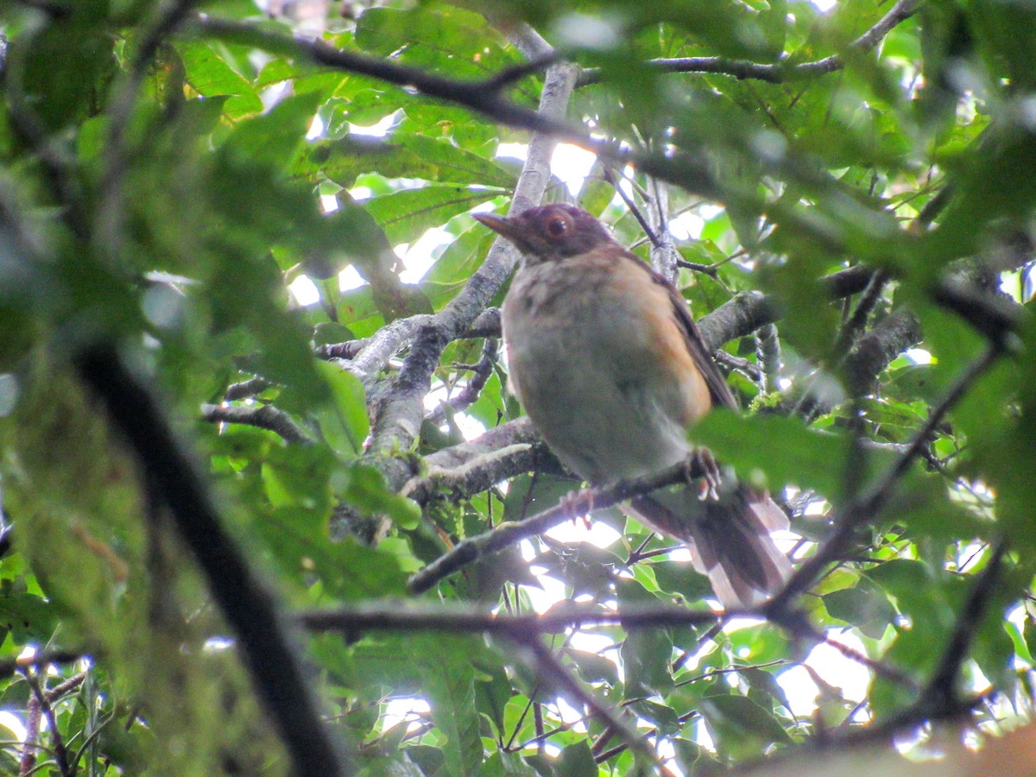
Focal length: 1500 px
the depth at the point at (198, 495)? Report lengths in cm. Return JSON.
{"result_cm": 33.4}
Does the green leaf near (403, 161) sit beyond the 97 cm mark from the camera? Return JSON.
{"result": false}
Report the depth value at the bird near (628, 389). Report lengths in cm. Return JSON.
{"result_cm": 70.1}
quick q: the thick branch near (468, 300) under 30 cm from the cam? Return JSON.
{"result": false}
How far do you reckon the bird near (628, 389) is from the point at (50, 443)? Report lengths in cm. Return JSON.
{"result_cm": 38.0}
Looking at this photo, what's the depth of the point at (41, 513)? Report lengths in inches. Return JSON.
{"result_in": 14.7}
